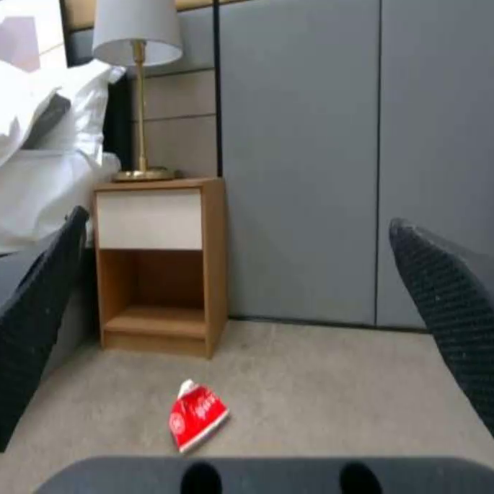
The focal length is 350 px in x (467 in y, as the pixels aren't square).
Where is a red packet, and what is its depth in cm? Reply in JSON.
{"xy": [198, 412], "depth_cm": 78.1}
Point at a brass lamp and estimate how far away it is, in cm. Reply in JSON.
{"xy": [136, 16], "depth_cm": 105.3}
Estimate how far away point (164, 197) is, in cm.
106.8
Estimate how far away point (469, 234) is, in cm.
111.8
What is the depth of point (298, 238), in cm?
128.0
